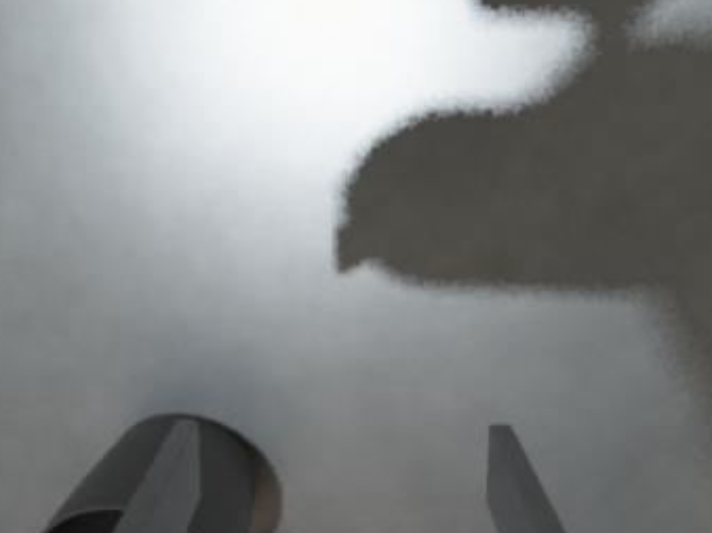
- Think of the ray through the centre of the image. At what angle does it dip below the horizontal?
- Approximately 68°.
